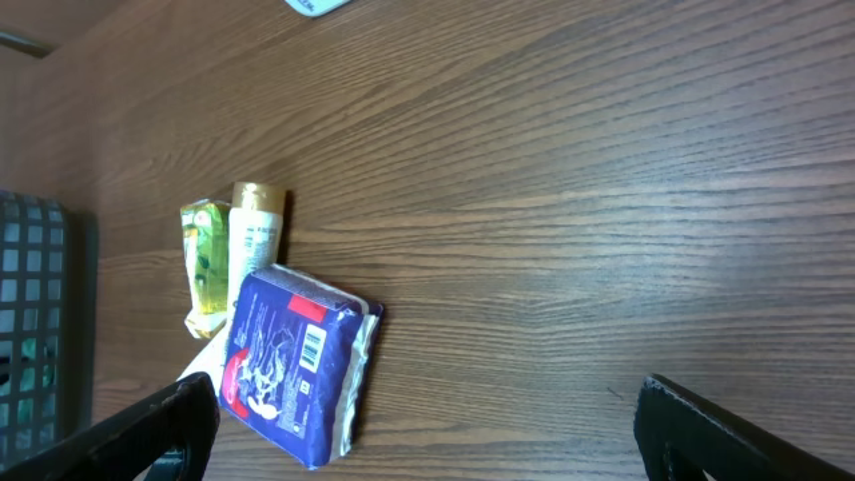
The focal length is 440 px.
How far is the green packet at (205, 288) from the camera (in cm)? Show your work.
Physical span ~ 13.4 cm
Endpoints: (205, 199), (205, 337)
Span in the image = 337 - 199 = 138 px
Depth = focal length * physical span / span in the image = 440 * 13.4 / 138 = 42.7 cm
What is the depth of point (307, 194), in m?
0.42
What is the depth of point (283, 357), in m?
0.34
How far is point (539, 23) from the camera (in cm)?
31.6
